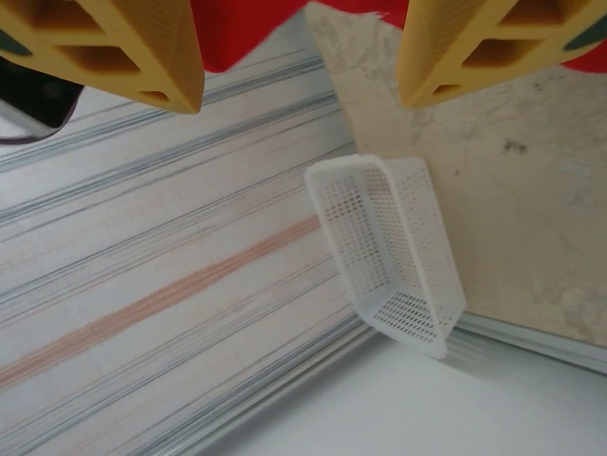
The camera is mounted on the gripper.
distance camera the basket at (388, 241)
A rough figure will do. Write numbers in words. Seven hundred sixty-seven millimetres
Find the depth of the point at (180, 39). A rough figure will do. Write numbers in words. Seventy-nine millimetres
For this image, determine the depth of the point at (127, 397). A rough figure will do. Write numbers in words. Six hundred thirty millimetres
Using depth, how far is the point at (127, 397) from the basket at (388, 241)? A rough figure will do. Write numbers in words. Five hundred sixty-two millimetres
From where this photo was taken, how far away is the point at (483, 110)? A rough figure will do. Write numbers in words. Four hundred fifty-nine millimetres
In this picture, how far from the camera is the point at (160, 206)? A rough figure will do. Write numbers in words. Six hundred fifty-two millimetres
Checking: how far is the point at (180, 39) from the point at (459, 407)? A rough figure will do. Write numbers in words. Six hundred fifty-two millimetres
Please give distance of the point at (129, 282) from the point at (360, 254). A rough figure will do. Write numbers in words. Four hundred forty-five millimetres
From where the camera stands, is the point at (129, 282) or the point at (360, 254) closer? The point at (129, 282)
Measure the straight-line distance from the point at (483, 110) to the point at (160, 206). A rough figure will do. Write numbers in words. Five hundred twenty-eight millimetres
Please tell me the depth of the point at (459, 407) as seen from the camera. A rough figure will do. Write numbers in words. Five hundred seventy-nine millimetres
